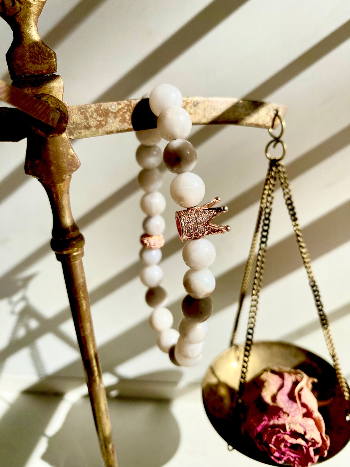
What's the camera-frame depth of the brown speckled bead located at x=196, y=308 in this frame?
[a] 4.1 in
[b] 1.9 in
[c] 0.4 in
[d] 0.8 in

[a]

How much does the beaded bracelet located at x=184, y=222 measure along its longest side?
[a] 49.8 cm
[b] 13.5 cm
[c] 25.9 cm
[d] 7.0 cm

[d]

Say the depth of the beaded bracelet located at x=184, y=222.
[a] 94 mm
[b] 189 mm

[a]

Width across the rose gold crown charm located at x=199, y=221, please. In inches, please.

0.3 in

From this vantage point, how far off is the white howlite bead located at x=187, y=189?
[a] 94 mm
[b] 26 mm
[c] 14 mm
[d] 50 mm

[a]

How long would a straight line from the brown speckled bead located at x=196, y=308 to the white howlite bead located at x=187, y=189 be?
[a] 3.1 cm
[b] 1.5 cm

[a]

